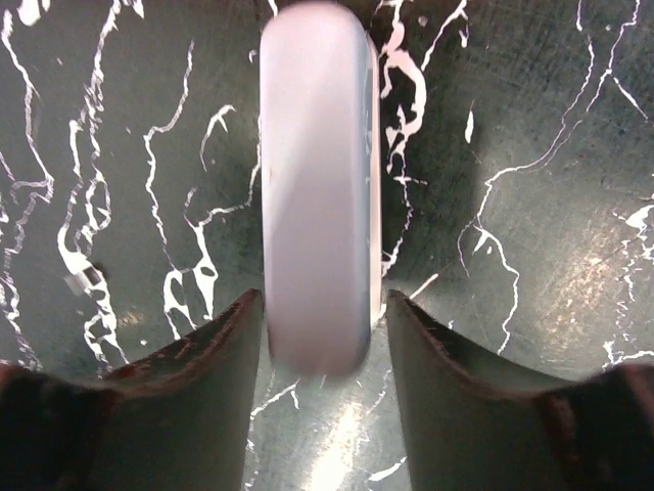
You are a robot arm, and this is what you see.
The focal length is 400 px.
What advance is still needed to bring the fingertips level with the pale blue-and-white stapler at (315, 184), in mm? Roughly is fine. Answer in JSON. Answer: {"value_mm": 7}
